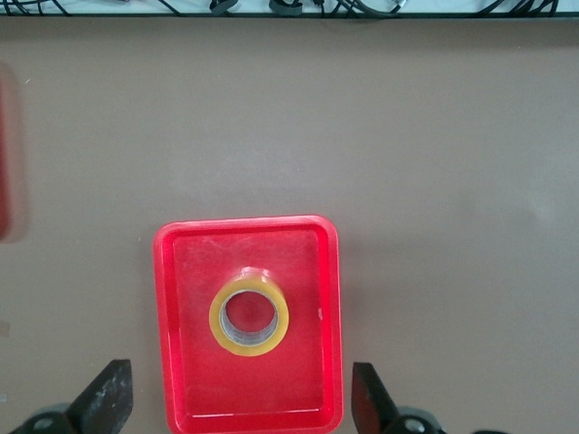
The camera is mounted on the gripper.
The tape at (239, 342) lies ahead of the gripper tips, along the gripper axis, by 36.0 cm.
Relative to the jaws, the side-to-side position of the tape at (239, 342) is 3.0 cm to the left.
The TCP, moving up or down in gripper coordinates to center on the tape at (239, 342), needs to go 13.7 cm down.
